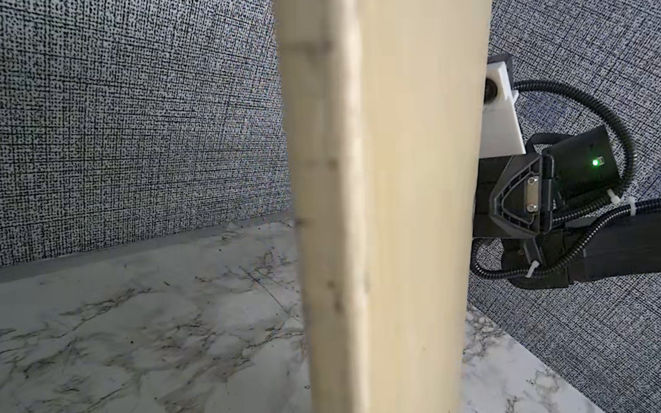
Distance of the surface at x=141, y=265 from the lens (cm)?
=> 50.1
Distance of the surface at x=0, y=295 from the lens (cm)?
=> 39.3
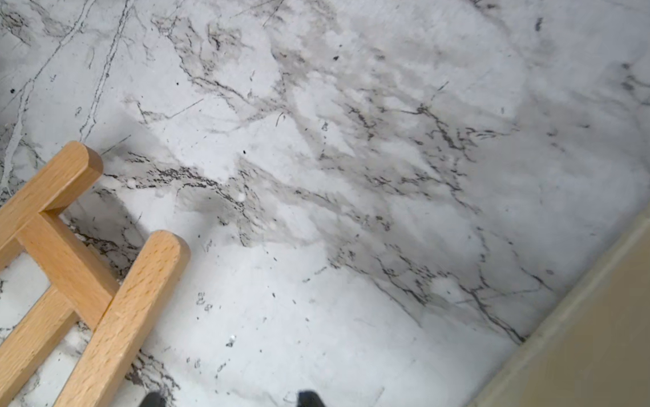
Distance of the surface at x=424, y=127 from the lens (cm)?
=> 21.6
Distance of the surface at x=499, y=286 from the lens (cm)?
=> 19.5
